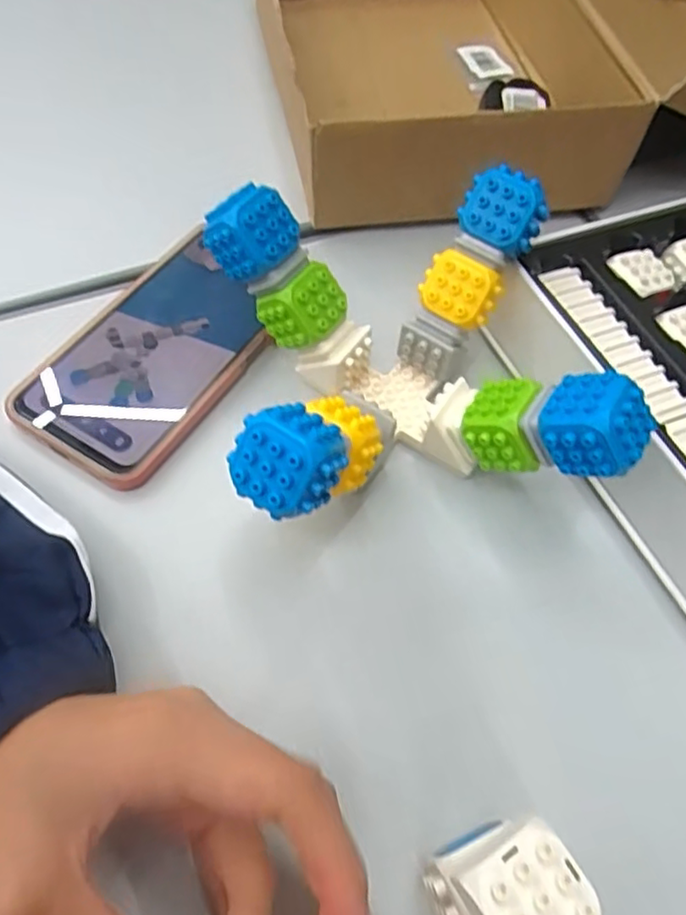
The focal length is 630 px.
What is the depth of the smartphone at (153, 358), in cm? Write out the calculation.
Opposite edges: (56, 453), (243, 287)
Physical size parallel to the image plane ≈ 13.1 cm
Size in the image = √((243 − 56)² + (453 − 287)²) = 250 px
Depth = focal length × physical size ÷ size in the image = 630 × 13.1 ÷ 250 = 33.0 cm
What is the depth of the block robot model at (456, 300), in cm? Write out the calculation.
Opposite edges: (228, 469), (655, 420)
Physical size parallel to the image plane ≈ 19.5 cm
Size in the image = √((655 − 228)² + (469 − 420)²) = 430 px
Depth = focal length × physical size ÷ size in the image = 630 × 19.5 ÷ 430 = 28.6 cm
